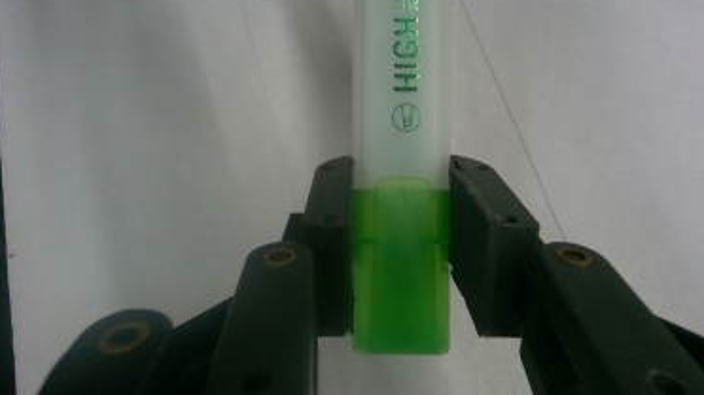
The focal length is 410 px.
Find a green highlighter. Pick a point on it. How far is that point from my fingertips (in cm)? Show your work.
Where the fingertips would meet: pixel (397, 191), depth ≈ 11.2 cm
Green highlighter: pixel (400, 205), depth ≈ 8.2 cm
Forward = object depth - fingertip depth = 8.2 - 11.2 = -3.0 cm
Right of the fingertips ≈ -0.2 cm
Down from the fingertips ≈ 0.1 cm
Distance = √(forward² + right² + down²) = √((-3.0)² + (-0.2)² + 0.1²) = 3.0 cm
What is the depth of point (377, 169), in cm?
8.4
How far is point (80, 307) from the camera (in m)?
0.147
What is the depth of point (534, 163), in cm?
15.9
